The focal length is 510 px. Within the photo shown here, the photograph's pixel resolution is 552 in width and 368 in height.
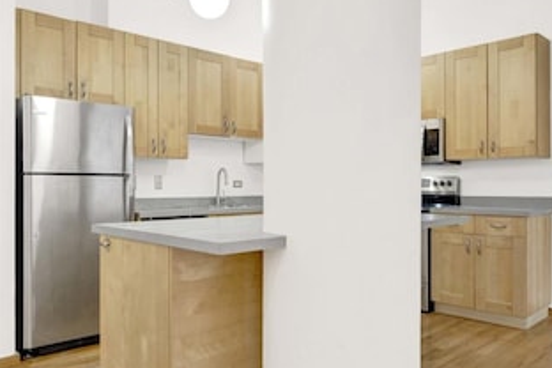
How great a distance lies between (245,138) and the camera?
5319 mm

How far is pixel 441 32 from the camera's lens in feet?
16.1

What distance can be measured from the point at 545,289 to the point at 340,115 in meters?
3.34

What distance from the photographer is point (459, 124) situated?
14.7 feet

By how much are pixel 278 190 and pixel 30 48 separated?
2.50 meters

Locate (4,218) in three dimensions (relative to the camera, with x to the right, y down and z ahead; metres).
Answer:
(-1.69, 0.21, 3.11)

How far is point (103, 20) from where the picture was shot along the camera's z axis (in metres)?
4.48

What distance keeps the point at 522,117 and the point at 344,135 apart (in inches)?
116

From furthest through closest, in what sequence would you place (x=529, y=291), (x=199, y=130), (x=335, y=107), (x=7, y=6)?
(x=199, y=130)
(x=529, y=291)
(x=7, y=6)
(x=335, y=107)

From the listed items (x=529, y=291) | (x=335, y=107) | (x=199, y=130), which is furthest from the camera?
(x=199, y=130)

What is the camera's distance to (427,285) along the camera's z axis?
4.41m

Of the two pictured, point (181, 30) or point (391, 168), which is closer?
point (391, 168)

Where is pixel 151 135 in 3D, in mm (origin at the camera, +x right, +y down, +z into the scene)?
(-1044, -407, 4198)

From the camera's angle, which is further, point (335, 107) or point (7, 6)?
point (7, 6)

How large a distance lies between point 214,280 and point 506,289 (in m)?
2.78

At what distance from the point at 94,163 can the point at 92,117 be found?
0.32m

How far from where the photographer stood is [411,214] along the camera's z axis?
6.06 ft

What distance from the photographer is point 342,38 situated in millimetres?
1752

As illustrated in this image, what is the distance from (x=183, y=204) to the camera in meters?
4.84

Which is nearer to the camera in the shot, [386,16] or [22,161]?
[386,16]

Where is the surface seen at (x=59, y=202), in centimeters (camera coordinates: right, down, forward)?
(-144, 12, 332)

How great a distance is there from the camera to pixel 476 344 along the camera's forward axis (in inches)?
139

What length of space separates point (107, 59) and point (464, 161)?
10.8 ft
